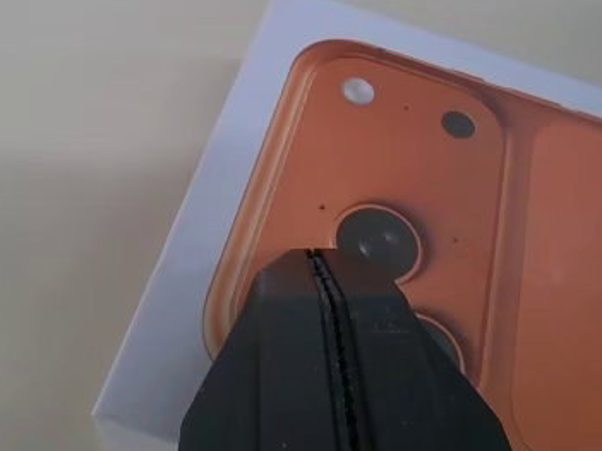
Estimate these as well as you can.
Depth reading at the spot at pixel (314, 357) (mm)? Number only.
68
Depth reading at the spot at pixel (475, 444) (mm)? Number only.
63
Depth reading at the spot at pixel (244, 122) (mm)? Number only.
125
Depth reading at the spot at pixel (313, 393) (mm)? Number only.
65
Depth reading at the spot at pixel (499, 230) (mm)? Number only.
122
